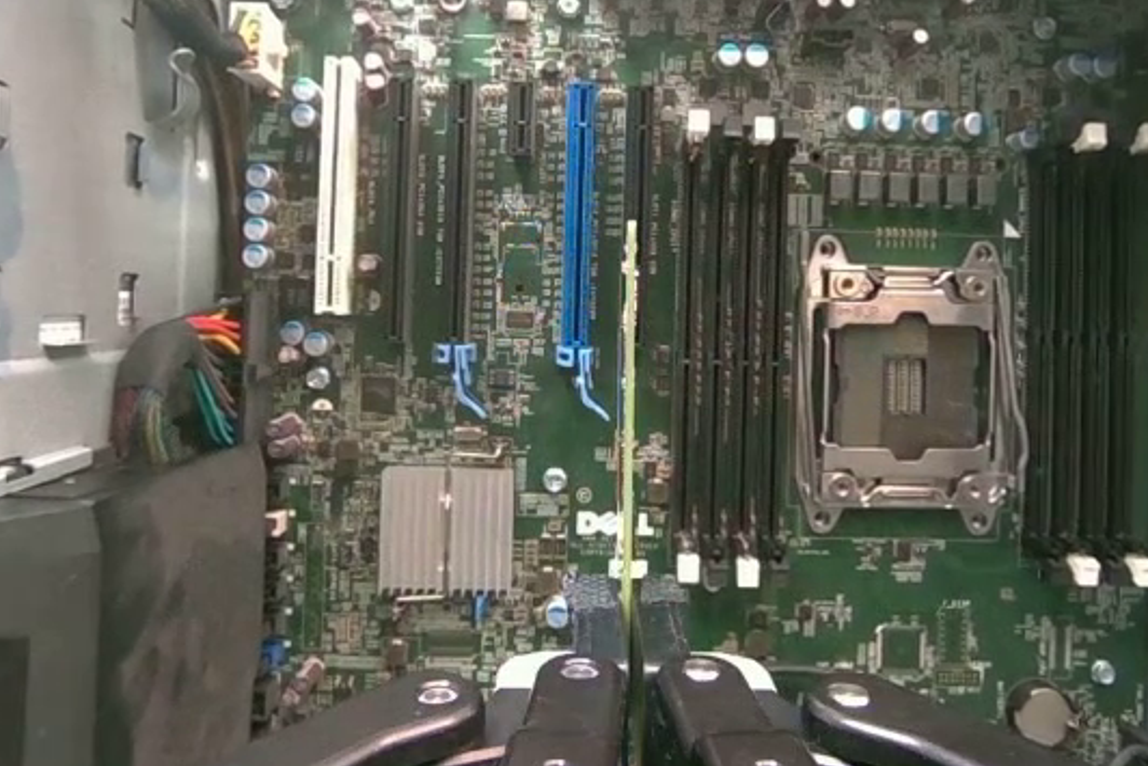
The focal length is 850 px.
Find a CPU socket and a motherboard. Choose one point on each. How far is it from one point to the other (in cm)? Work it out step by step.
CPU socket: pixel (896, 393), depth ≈ 29.6 cm
Motherboard: pixel (805, 145), depth ≈ 30.0 cm
Offset across the image ≈ 9.2 cm
Depth offset = 30.0 - 29.6 = 0.4 cm
Straight-line distance = √(offset across the image² + depth offset²) = √(9.2² + 0.4²) = 9.2 cm
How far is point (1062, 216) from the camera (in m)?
0.299
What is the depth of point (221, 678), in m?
0.235
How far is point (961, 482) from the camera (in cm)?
29.4
